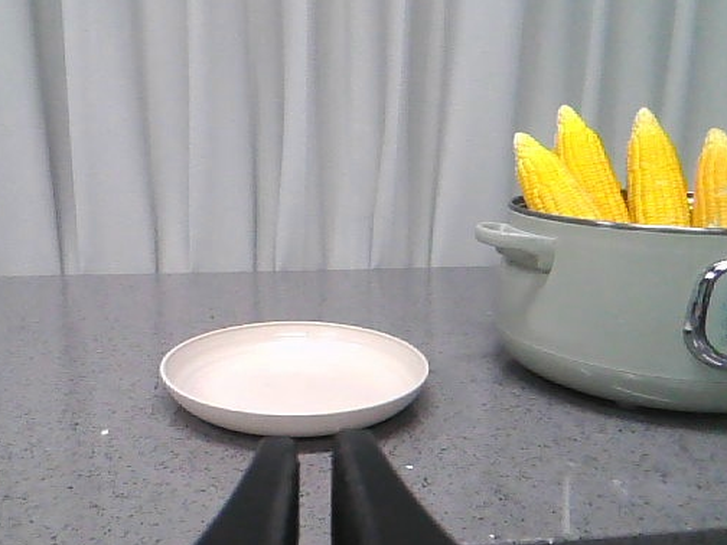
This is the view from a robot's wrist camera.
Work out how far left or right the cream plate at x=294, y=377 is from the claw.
0.7 cm to the left.
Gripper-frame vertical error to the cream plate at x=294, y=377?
19.1 cm down.
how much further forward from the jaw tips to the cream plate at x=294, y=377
40.1 cm.
